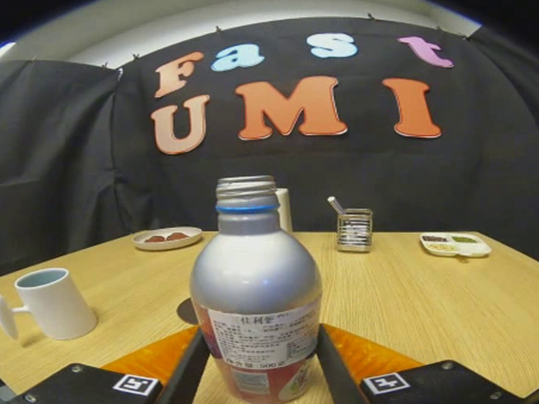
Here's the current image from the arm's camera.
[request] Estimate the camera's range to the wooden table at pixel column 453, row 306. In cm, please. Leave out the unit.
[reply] 24.9
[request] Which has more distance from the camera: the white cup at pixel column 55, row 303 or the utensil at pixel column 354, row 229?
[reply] utensil
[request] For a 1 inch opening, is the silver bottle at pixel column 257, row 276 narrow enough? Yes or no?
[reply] No
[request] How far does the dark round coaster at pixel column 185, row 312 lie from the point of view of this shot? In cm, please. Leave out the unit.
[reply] 33.2
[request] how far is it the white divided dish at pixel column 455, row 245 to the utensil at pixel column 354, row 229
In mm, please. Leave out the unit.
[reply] 249
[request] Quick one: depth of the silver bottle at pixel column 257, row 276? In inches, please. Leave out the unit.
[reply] 4.1
